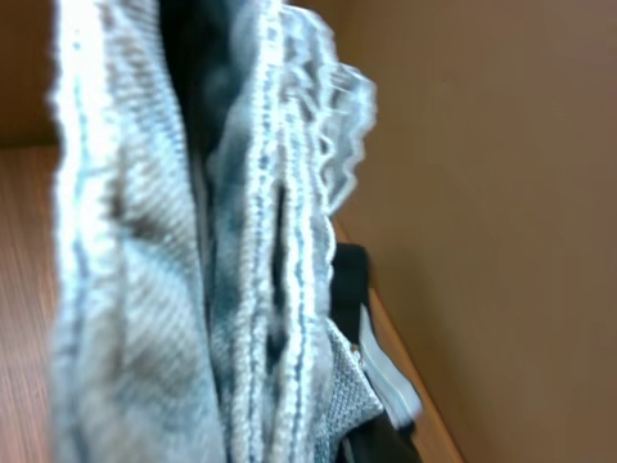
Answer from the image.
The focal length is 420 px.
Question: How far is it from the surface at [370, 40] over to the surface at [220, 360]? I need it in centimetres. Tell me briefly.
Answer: approx 48.8 centimetres

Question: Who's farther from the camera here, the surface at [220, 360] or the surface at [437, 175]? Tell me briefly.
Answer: The surface at [437, 175] is deeper.

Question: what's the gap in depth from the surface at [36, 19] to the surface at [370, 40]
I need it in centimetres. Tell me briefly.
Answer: Just about 9.4 centimetres.

